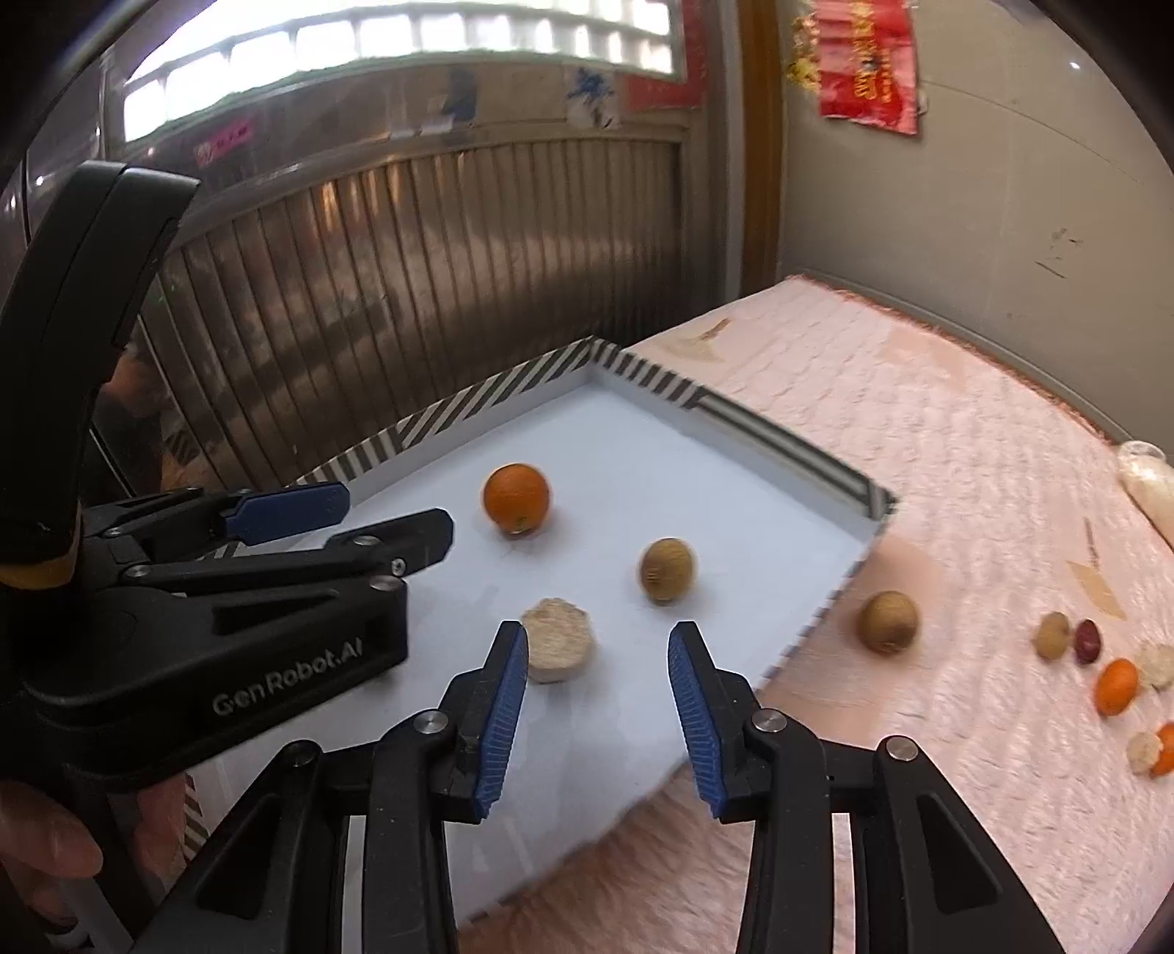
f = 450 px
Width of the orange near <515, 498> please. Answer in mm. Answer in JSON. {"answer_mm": 31}
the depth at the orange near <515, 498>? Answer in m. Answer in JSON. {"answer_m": 0.201}
